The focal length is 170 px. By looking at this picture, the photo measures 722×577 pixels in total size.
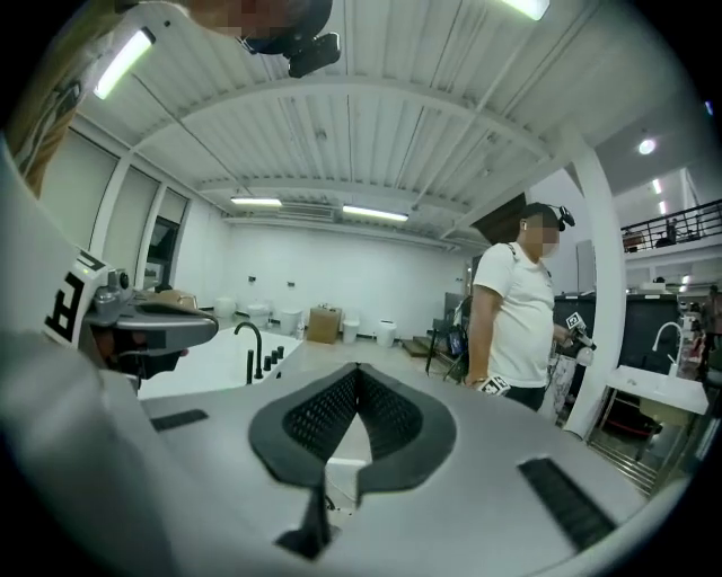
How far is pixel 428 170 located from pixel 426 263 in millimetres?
2463

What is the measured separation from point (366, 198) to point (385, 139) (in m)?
1.418

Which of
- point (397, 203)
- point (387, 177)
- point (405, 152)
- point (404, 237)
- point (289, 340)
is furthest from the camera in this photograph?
point (404, 237)

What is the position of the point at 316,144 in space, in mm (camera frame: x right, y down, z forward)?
(-578, -1792, 1825)

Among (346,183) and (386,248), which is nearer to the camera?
(346,183)

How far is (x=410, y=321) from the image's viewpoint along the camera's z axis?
406.9 cm

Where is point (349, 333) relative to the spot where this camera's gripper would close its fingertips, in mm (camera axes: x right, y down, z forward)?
(-241, 1004, 3375)

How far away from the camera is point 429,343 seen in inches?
139.79

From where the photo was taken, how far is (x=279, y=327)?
143.70 inches

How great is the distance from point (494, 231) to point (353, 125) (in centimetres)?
291.6

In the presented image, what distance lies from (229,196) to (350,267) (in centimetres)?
332.4

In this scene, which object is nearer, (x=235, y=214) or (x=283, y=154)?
(x=283, y=154)

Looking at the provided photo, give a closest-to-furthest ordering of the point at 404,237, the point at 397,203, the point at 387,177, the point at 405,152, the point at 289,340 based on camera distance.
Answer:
the point at 289,340, the point at 405,152, the point at 387,177, the point at 397,203, the point at 404,237

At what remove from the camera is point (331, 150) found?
1917mm

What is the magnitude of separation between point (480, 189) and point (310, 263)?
3752 mm

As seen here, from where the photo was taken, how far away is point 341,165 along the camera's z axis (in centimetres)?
220.2

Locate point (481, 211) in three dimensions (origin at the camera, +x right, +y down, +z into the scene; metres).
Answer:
(1.929, -1.148, 2.294)

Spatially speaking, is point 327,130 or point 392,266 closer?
point 327,130

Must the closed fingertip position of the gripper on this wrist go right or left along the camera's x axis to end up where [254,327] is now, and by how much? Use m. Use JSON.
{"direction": "left", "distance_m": 0.573}

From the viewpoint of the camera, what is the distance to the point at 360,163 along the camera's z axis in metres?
2.136

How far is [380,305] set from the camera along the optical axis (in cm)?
406.5

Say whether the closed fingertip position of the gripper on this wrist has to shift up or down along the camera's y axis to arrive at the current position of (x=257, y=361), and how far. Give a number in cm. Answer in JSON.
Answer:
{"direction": "down", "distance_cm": 37.7}

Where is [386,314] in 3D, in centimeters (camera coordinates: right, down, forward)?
(61.4, 78.5, 405.9)

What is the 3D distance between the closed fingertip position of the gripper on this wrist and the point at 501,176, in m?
2.847

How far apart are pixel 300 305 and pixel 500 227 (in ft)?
14.862

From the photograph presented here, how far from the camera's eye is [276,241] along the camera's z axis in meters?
4.075

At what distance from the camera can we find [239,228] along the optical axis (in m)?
4.050
